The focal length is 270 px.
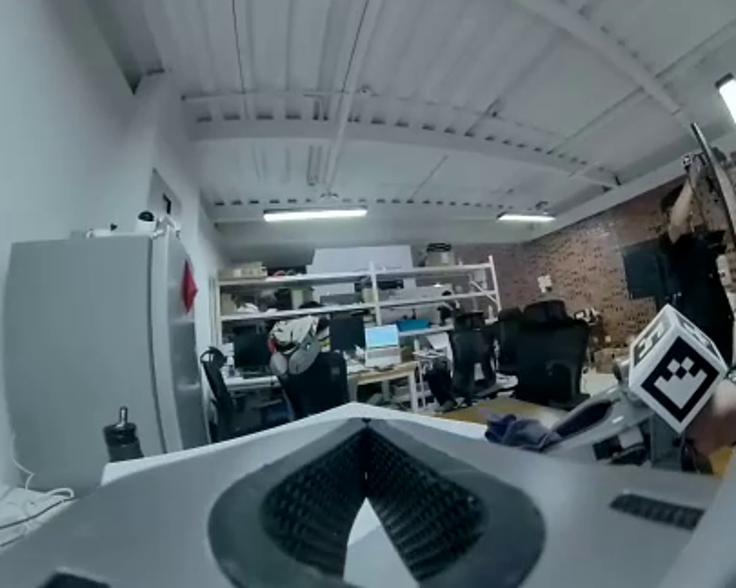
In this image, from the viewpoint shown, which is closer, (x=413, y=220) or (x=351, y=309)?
(x=351, y=309)

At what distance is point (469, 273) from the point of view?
4.37 m

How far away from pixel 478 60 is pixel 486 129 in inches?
36.13

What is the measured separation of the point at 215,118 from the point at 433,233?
342.5 cm

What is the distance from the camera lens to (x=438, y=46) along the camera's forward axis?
1443mm

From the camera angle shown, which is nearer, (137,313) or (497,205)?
(137,313)

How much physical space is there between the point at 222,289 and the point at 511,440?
3465 mm

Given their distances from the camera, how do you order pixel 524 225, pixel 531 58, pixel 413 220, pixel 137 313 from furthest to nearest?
pixel 524 225
pixel 413 220
pixel 531 58
pixel 137 313

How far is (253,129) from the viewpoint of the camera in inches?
75.67

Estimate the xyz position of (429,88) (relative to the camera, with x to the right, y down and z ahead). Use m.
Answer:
(0.493, -1.627, 1.839)

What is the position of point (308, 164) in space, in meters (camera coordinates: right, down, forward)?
(-0.639, -1.393, 2.736)

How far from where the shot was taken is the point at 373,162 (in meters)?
2.86

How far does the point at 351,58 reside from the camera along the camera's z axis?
150.4 centimetres

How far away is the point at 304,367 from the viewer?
4.739 ft

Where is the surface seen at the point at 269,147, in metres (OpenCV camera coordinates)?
(-0.942, -1.412, 2.372)

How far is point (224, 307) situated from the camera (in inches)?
121.13

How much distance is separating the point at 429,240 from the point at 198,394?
12.902 ft

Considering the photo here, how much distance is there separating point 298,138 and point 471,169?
2.17 meters

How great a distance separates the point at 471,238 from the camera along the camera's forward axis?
4520 mm

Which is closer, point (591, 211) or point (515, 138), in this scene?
point (515, 138)

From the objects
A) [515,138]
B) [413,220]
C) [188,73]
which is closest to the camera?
[188,73]

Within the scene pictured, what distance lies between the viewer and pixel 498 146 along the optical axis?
8.526 ft

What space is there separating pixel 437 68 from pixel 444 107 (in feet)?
1.51
